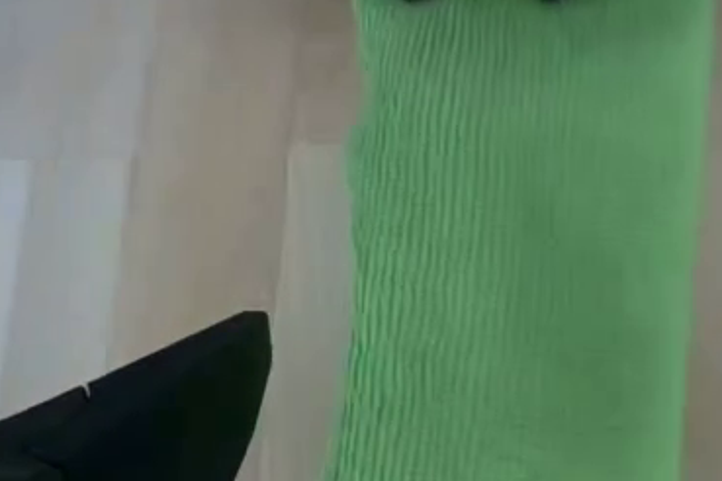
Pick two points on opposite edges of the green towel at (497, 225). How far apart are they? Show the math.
True size ≈ 7.8 cm
Edge pixels: (354, 216), (695, 239)
Apparent size = sqrt((695 - 354)^2 + (239 - 216)^2) = 342 px
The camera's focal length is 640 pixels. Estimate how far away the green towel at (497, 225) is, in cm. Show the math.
Distance from the camera = focal length * true size / apparent size = 640 * 7.8 / 342 = 14.6 cm
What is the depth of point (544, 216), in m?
0.143
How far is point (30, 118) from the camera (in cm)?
18.1
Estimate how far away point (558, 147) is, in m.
0.145
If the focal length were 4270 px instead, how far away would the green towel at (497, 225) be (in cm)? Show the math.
Distance from the camera = focal length * true size / apparent size = 4270 * 7.8 / 342 = 97.4 cm
